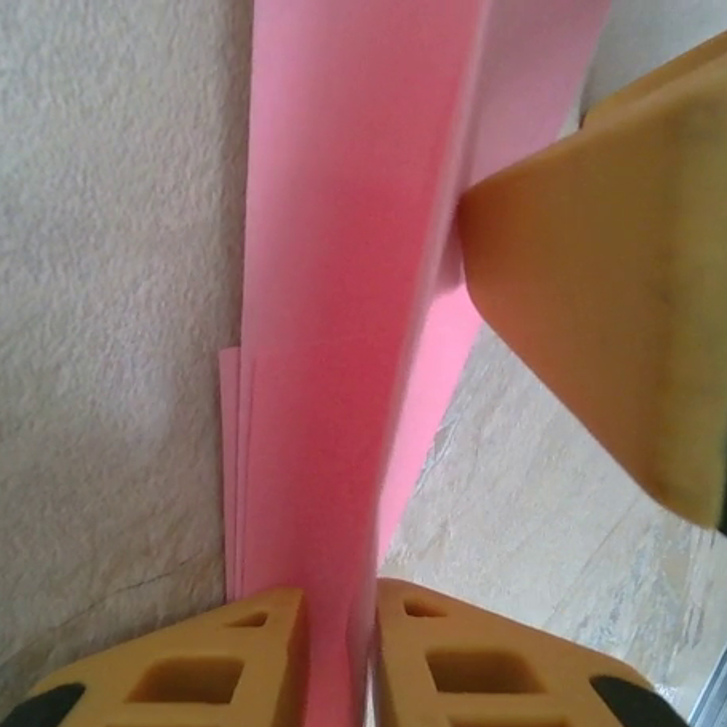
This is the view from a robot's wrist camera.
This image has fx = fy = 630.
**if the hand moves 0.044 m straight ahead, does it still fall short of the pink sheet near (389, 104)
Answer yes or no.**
No.

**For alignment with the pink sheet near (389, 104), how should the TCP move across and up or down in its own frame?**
Right: 0.008 m; up: 0.069 m.

